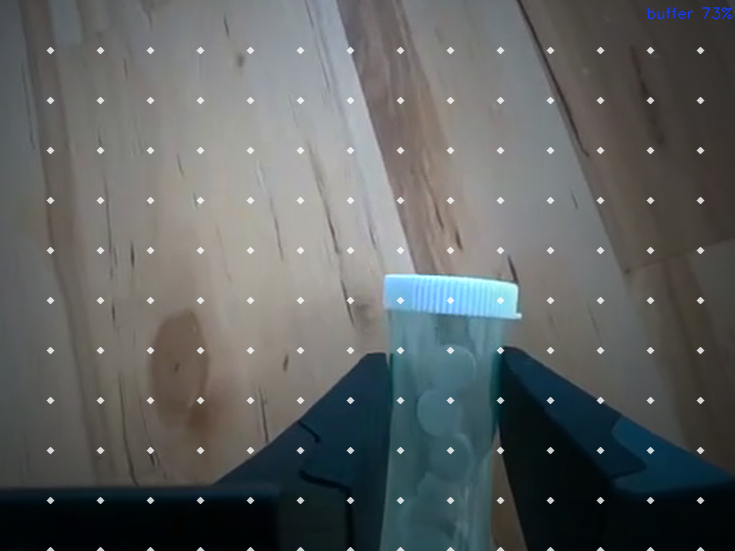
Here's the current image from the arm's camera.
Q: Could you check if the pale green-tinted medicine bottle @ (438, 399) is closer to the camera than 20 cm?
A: yes
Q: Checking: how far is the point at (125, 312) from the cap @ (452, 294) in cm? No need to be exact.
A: approximately 9 cm
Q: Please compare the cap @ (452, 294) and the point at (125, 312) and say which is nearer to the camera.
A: the cap @ (452, 294)
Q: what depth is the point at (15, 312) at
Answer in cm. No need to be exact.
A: approximately 16 cm
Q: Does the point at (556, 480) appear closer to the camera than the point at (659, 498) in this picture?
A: no
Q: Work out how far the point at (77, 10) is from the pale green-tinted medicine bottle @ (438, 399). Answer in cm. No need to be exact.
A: approximately 16 cm
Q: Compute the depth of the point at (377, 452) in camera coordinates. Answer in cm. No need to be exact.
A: approximately 8 cm
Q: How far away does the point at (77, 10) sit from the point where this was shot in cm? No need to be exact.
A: approximately 17 cm
